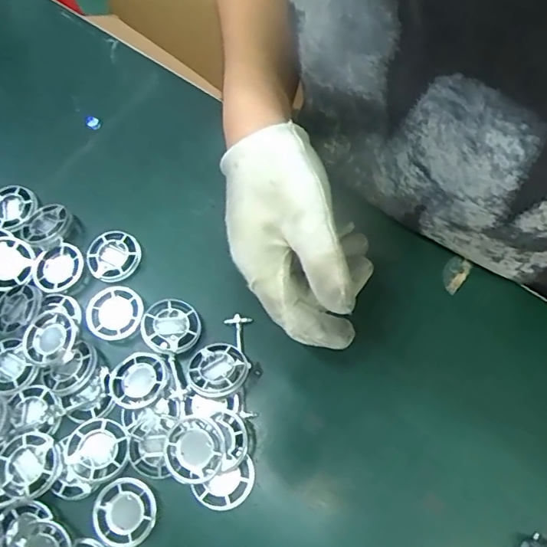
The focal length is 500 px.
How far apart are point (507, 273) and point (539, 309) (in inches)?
1.45

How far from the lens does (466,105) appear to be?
0.811ft

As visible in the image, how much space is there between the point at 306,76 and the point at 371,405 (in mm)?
213

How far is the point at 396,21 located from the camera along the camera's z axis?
22.9cm

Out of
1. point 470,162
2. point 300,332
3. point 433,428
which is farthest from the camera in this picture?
point 433,428

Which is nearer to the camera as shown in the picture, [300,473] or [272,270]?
[272,270]

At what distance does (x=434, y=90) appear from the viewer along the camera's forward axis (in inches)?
9.89

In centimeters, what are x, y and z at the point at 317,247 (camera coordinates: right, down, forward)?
(2.4, -1.5, 27.8)

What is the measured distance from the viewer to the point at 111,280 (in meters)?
0.372

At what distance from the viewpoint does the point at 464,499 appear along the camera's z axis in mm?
312

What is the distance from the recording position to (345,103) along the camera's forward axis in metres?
0.299

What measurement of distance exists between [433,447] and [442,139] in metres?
0.193

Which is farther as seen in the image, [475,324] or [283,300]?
[475,324]

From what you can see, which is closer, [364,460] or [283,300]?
[283,300]

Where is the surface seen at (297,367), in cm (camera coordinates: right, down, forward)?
(1.6, 6.3, 33.8)

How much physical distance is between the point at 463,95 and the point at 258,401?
0.711 ft

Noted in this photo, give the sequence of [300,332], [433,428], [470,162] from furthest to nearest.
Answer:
1. [433,428]
2. [300,332]
3. [470,162]

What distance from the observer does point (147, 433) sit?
0.318m

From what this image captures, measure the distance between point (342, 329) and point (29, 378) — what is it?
219 mm

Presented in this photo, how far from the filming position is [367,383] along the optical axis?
336 millimetres

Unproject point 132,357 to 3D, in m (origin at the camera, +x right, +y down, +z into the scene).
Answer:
(-0.096, 0.057, 0.342)

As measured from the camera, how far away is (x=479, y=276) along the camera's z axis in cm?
34.8

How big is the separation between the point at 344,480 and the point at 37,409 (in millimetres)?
213
